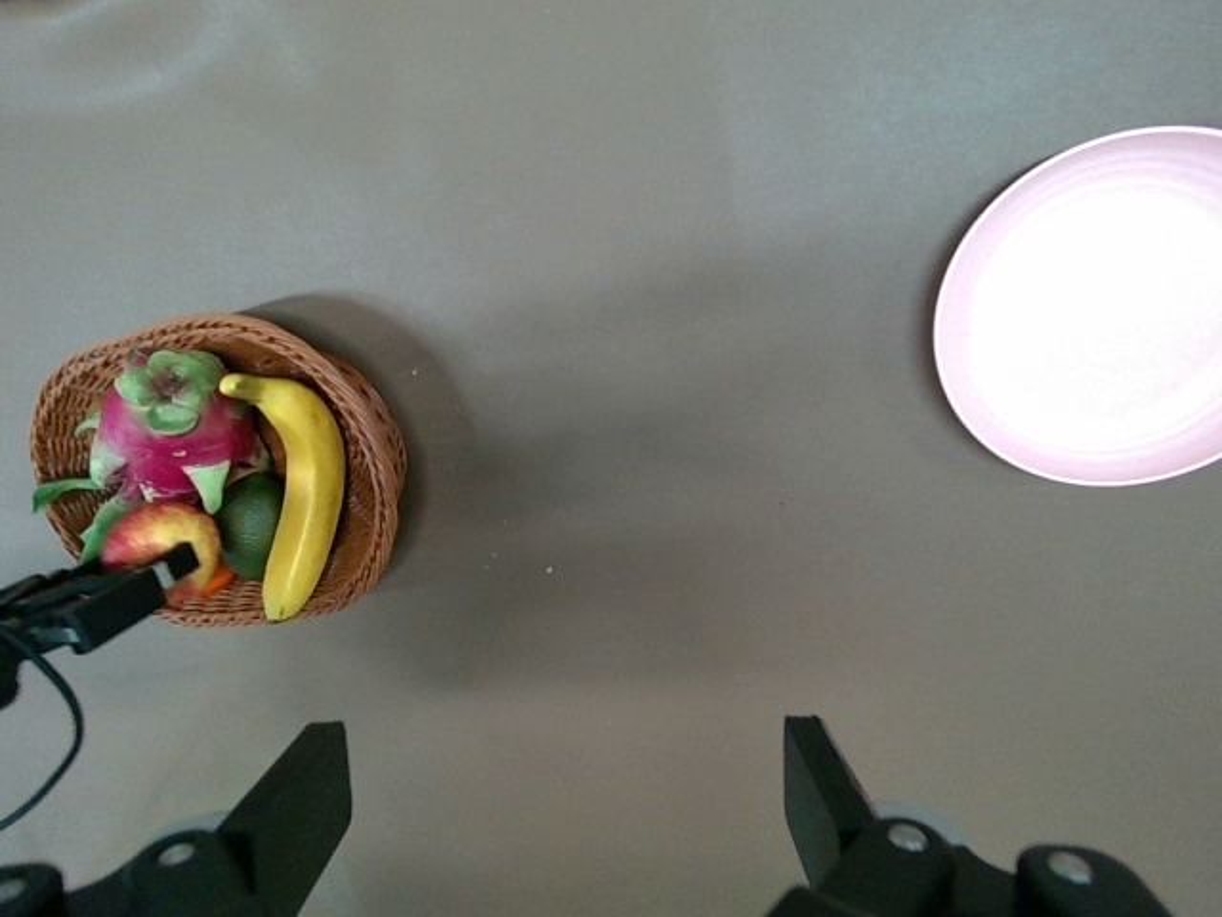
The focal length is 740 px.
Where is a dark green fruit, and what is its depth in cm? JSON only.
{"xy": [243, 518], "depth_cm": 55.9}
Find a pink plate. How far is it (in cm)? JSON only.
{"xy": [1096, 308], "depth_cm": 42.1}
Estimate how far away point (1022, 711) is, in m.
0.519
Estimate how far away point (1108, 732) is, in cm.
50.7
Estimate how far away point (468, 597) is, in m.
0.617
